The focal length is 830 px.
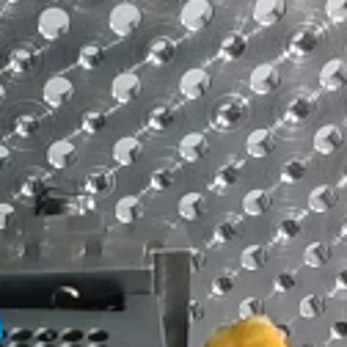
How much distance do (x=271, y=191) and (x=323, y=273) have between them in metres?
0.036

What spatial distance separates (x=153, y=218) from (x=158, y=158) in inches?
0.83

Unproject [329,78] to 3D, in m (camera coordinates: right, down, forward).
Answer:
(0.044, -0.027, 0.251)

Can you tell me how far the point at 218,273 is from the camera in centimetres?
27.4

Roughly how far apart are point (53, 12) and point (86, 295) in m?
0.115

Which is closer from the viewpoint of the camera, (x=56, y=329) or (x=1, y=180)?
(x=56, y=329)

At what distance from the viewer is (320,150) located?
26.0cm

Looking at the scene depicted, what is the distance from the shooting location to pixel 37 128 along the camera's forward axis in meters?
0.245

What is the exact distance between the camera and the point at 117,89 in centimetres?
24.3

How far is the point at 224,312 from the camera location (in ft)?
0.917

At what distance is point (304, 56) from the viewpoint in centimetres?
24.7

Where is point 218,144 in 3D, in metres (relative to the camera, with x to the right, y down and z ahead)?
(0.013, -0.009, 0.255)

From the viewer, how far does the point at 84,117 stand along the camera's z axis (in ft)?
0.806

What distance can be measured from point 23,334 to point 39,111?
12.1cm

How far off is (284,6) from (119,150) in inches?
2.43

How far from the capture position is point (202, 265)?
0.272 metres

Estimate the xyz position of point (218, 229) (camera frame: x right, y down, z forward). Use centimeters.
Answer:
(1.4, 1.8, 26.9)

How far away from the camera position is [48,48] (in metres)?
0.236
